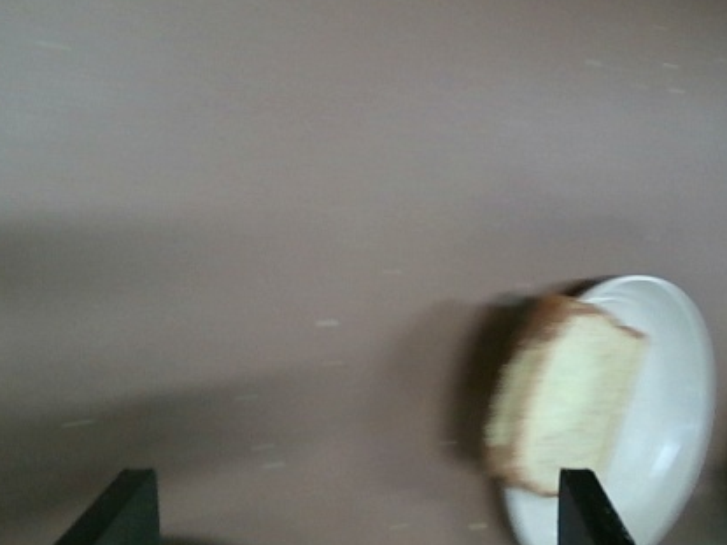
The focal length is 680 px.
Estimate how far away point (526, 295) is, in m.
0.410
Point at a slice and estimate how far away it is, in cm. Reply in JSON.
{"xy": [566, 384], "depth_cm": 36.3}
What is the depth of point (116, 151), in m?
0.270
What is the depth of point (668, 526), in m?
0.519
